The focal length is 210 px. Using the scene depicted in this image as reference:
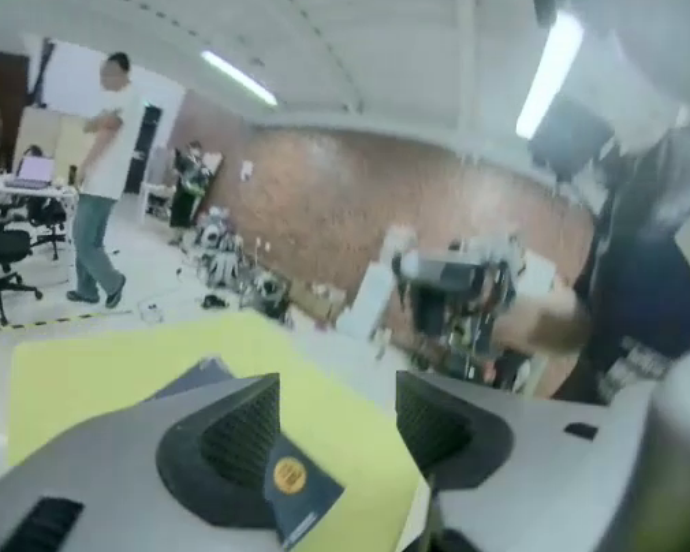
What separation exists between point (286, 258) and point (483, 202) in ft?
9.222

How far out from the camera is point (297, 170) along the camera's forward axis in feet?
9.946

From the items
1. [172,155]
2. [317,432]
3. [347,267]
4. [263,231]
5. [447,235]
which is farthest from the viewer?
[172,155]

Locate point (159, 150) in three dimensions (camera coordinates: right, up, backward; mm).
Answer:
(-6150, 4142, -4708)

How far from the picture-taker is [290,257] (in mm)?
3150

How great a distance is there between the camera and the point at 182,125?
4.723m

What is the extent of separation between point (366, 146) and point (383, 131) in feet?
0.997

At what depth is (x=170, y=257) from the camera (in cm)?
227.9

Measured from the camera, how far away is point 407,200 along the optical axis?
2.399 m

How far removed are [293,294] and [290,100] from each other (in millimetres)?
3344

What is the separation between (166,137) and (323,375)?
8939mm

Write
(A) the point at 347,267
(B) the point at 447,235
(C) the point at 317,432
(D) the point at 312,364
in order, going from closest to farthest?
1. (C) the point at 317,432
2. (D) the point at 312,364
3. (B) the point at 447,235
4. (A) the point at 347,267

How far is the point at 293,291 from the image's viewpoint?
8.371ft

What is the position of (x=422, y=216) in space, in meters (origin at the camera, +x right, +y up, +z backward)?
(0.935, 0.706, -2.343)

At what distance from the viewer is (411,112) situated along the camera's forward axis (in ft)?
7.540

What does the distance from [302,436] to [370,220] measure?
8.331 ft

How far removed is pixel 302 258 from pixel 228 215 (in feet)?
6.811

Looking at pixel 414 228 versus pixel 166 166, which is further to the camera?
pixel 166 166

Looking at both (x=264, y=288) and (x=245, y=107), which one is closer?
(x=264, y=288)

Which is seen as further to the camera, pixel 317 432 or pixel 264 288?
pixel 264 288

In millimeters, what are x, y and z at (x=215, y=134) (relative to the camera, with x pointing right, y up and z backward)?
(-3146, 3455, -3886)

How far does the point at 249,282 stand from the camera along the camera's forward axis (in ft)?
7.978

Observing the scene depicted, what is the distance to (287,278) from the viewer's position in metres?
3.183
